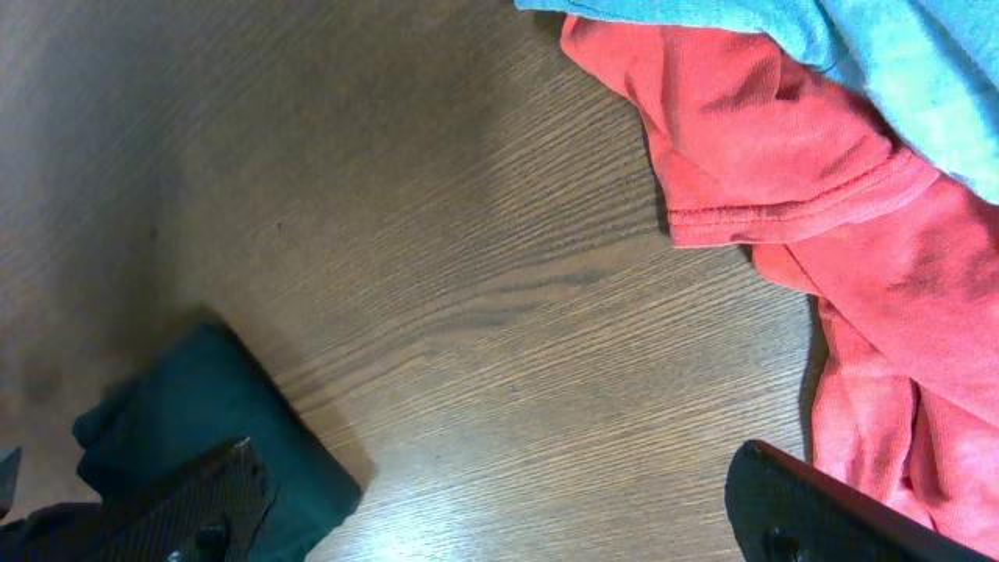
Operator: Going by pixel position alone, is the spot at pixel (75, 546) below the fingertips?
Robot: Yes
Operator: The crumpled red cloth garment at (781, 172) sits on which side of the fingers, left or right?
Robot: Right
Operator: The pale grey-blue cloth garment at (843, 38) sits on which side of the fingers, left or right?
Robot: Right
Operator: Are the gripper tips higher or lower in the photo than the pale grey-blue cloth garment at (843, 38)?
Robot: Lower
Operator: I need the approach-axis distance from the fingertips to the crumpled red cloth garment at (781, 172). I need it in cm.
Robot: ~10.5 cm
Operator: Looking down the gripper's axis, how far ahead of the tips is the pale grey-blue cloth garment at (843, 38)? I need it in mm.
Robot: ~96 mm
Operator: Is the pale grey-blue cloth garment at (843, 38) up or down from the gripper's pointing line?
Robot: Up
